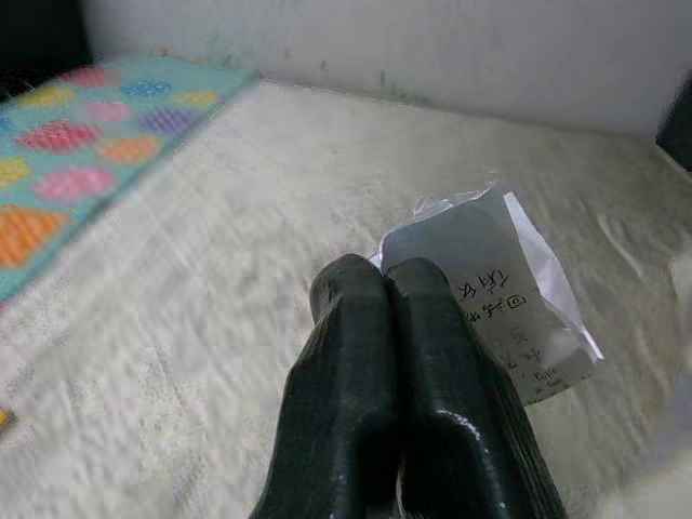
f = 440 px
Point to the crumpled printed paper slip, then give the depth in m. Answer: (498, 289), 0.109 meters
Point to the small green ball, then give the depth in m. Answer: No small green ball in view, so I can't say.
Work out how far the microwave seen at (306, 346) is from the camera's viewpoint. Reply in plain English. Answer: I can't spot any microwave.
